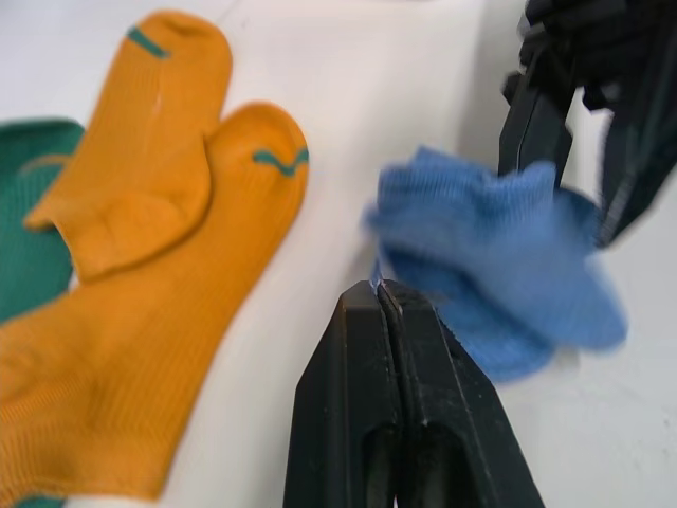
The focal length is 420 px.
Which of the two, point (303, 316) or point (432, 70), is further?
point (432, 70)

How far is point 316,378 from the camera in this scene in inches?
2.59

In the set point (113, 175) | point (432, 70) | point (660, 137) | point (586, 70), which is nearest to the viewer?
point (660, 137)

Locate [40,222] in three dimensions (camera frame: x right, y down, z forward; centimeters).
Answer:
(-14.6, -1.4, 20.4)

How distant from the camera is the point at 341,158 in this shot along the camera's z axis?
0.750 ft

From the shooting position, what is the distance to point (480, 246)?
0.411 ft

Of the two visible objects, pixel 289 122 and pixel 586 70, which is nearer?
pixel 586 70

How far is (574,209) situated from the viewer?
125 millimetres

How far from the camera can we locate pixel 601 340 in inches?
5.25

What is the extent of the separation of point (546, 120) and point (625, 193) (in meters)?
0.04

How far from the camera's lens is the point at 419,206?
0.13m

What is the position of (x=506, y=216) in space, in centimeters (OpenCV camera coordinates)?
(4.9, -1.0, 12.2)

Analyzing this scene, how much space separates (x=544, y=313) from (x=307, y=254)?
0.345ft

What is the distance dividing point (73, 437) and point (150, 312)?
0.05 metres

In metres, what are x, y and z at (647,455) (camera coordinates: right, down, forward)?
(0.104, 0.069, 0.139)

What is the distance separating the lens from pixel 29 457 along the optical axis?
139 mm

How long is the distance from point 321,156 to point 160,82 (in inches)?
4.96

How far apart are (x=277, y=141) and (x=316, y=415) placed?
0.19 meters

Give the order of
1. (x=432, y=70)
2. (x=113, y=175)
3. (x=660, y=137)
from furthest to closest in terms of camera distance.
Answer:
(x=432, y=70) > (x=113, y=175) > (x=660, y=137)

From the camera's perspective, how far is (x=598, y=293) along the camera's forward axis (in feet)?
0.42

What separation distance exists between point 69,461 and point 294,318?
9.4 cm

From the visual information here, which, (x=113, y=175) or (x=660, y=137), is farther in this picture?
(x=113, y=175)

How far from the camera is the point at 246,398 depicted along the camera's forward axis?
0.16m
